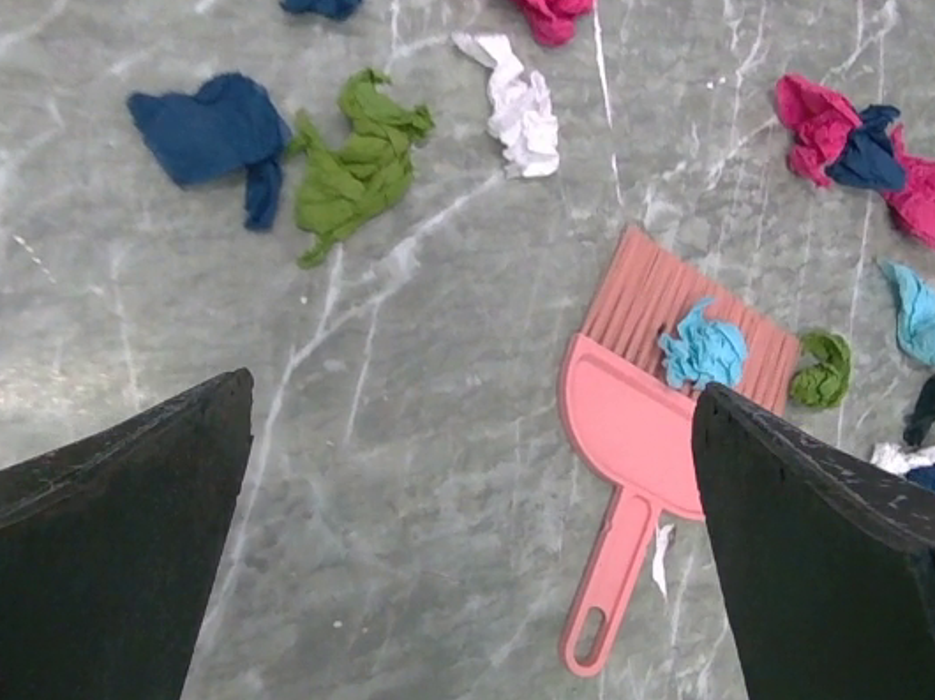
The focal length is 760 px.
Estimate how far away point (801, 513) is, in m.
0.094
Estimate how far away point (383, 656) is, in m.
0.294
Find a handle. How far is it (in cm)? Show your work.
Pixel: (625, 536)
Edge pixels: (575, 672), (640, 495)
Apparent size = sqrt((640 - 575)^2 + (672 - 495)^2) = 189 px
Real size: about 8.1 cm
Depth = focal length * real size / apparent size = 760 * 8.1 / 189 = 32.6 cm
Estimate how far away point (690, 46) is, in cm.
41.7
